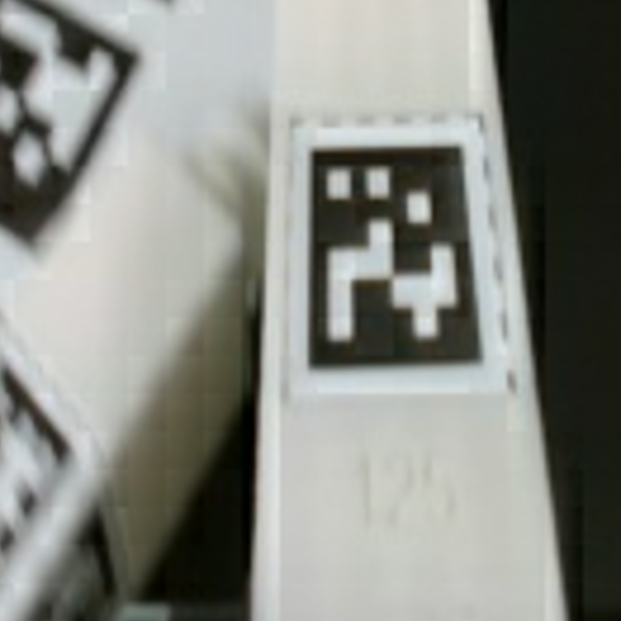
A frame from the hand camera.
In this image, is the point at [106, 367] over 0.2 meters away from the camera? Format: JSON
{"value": false}
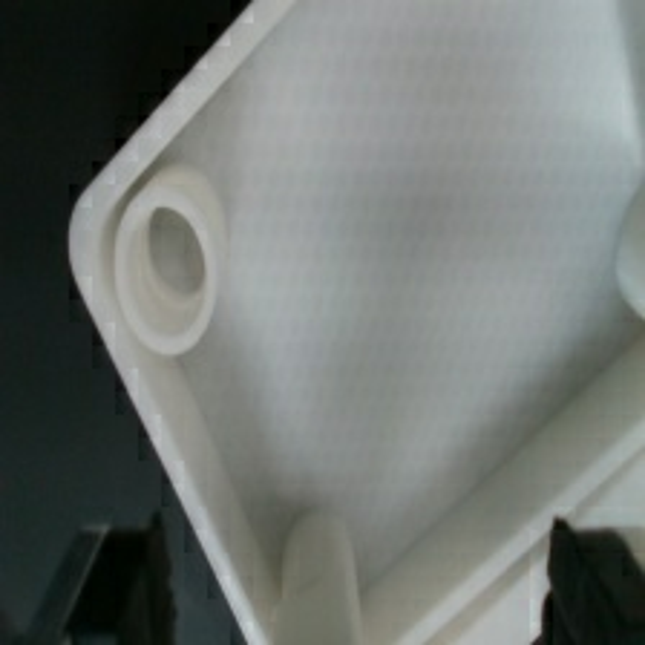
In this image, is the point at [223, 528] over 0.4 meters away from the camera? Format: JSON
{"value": false}
